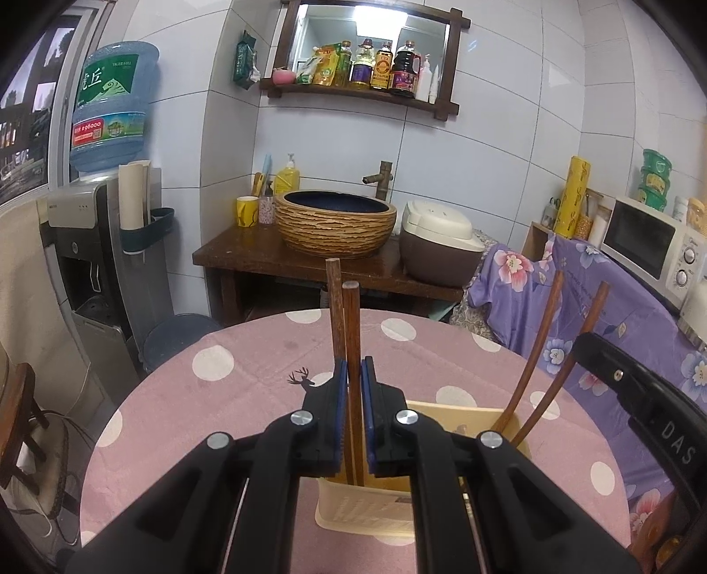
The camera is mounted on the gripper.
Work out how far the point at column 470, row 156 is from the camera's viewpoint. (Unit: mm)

Roughly 948 mm.

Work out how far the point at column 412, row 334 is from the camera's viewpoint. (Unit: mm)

Roughly 506 mm.

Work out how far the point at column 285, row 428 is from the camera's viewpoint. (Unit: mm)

Roughly 71 mm.

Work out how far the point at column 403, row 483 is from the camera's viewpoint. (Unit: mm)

Roughly 197 mm.

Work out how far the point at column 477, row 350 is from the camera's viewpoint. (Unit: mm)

Roughly 486 mm.

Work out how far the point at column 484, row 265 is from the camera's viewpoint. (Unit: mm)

Roughly 761 mm.

